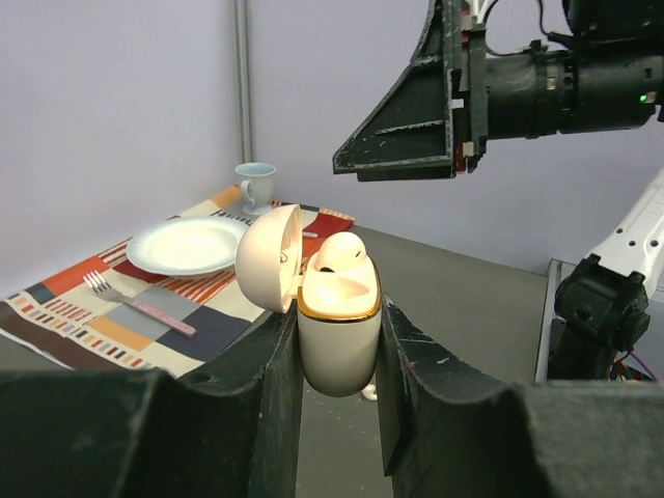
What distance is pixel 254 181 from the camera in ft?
2.753

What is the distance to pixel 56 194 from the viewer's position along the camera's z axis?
640 millimetres

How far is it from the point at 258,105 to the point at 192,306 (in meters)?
0.551

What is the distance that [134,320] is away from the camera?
56.0 cm

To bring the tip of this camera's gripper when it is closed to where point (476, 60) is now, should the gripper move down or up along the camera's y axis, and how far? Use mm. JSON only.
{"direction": "up", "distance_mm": 132}

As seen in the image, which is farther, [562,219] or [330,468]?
[562,219]

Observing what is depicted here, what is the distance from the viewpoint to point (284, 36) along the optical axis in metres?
0.849

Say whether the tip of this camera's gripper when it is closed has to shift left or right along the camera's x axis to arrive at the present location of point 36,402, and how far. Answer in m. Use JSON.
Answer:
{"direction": "left", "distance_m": 0.026}

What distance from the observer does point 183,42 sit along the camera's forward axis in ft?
2.538

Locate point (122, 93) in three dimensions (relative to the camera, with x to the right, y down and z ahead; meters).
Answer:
(-0.371, -0.270, 0.695)

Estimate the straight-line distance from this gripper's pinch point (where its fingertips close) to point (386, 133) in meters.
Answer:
0.146

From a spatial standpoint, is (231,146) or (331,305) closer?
(331,305)

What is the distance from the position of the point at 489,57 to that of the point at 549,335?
1.485ft

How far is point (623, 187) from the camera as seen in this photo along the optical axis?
2.193ft

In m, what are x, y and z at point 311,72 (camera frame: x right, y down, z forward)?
(-0.054, -0.374, 0.851)

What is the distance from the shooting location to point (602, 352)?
0.459m

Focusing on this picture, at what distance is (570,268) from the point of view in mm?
747

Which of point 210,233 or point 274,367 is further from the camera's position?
point 210,233

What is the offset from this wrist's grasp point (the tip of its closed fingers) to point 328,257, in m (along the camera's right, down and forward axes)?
(-0.004, -0.017, -0.029)

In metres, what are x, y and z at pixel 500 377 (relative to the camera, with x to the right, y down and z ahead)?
(0.206, 0.161, 0.508)

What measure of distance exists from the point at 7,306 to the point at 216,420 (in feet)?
2.223

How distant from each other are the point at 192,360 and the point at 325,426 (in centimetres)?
18.9

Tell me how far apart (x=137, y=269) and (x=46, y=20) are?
1.243ft

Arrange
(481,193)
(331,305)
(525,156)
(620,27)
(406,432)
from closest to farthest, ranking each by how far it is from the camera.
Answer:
(406,432) < (331,305) < (620,27) < (525,156) < (481,193)

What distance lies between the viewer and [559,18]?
615 millimetres

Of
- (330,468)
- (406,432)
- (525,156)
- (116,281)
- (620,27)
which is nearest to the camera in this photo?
(406,432)

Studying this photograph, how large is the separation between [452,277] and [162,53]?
0.667m
